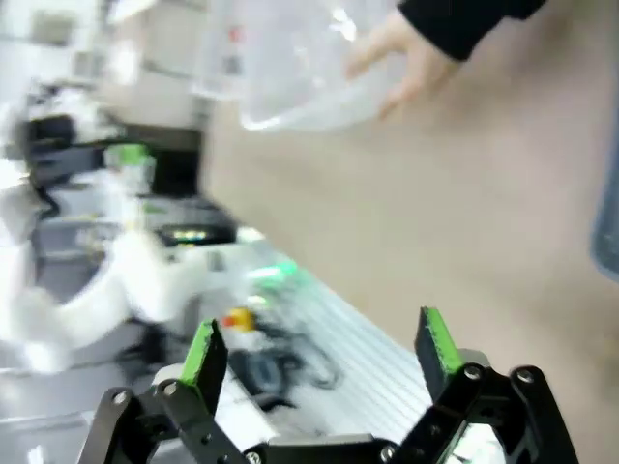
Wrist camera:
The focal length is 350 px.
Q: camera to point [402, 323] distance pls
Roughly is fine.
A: 52 centimeters
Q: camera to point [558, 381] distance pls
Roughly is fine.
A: 33 centimeters
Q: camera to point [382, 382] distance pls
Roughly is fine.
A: 72 centimeters
